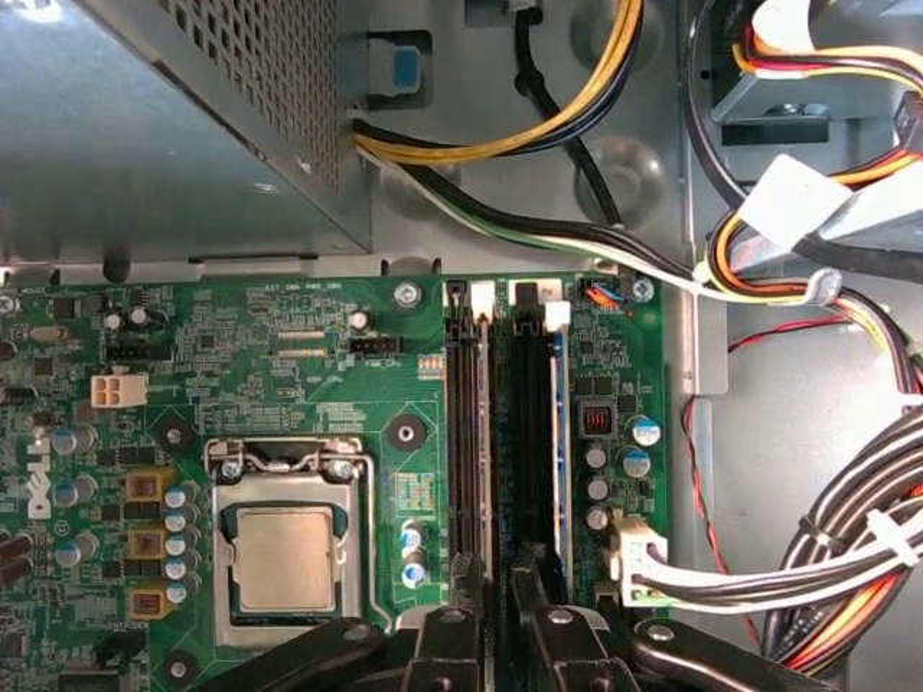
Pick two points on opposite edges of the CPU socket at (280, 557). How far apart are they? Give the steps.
Real size ≈ 4.7 cm
Endpoints: (214, 557), (362, 557)
Apparent size = 362 - 214 = 148 px
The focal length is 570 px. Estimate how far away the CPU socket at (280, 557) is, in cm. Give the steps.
Depth = focal length · real size / apparent size = 570 · 4.7 / 148 = 18.1 cm
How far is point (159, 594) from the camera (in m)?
0.180
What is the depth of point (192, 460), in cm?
18.3
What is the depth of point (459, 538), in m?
0.168
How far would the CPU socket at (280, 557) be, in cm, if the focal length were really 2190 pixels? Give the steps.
Depth = focal length · real size / apparent size = 2190 · 4.7 / 148 = 69.5 cm
